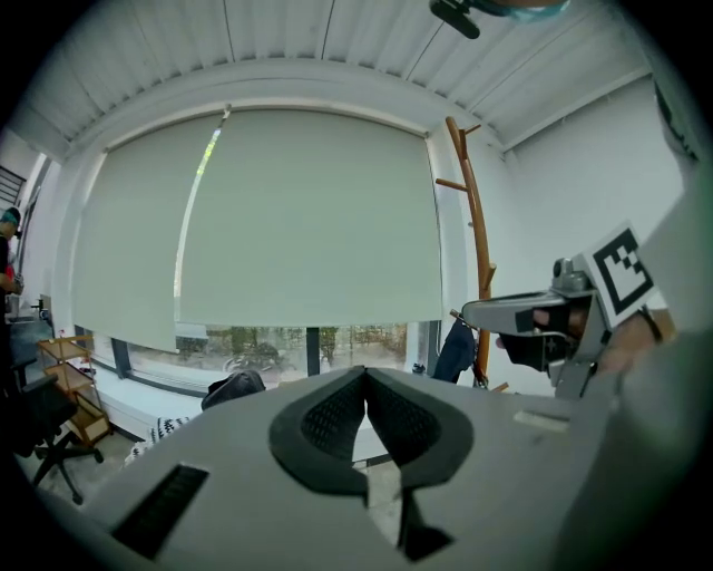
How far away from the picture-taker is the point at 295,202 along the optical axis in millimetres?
928

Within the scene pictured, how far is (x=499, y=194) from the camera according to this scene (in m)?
1.21

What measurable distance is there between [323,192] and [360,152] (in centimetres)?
47.9

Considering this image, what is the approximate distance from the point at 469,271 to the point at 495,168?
52.74 inches

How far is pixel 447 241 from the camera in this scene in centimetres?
115.4

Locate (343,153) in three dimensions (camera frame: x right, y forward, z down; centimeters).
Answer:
(-10.9, 103.5, -94.6)

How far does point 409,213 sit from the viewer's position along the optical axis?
1.14m

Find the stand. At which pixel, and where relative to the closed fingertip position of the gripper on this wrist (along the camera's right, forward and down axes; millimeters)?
[477,235], offset (312, 280, -184)

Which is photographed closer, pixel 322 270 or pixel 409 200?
pixel 322 270

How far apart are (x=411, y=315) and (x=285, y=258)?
86.2 centimetres

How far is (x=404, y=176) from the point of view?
45.73 inches

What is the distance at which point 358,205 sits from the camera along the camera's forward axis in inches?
40.72

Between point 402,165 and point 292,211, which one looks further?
point 402,165

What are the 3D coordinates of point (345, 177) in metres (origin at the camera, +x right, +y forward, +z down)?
(-0.086, 1.025, -0.719)

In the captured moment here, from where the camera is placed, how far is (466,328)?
382 mm

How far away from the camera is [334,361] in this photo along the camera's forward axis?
1221 millimetres

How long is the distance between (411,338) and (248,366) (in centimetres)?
133.5

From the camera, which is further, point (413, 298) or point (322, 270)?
point (413, 298)
